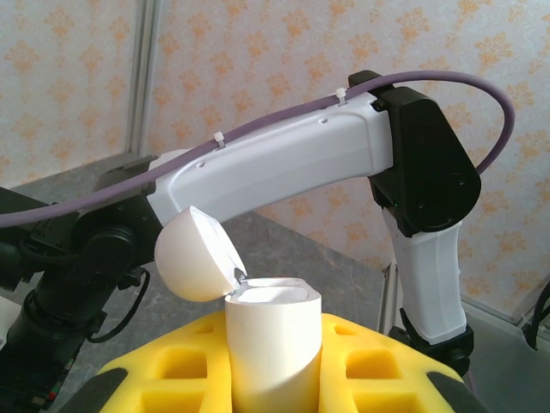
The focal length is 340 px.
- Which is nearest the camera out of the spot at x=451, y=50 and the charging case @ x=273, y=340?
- the charging case @ x=273, y=340
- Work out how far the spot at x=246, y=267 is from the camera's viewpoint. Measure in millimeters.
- approx. 624 millimeters
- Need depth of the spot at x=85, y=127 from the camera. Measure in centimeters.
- approx. 75.7 centimeters
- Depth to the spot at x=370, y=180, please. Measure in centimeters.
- approx. 32.4 centimeters
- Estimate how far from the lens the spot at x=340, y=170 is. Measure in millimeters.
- approx. 251 millimeters
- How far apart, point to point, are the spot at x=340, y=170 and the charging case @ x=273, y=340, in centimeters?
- approx. 20.1 centimeters
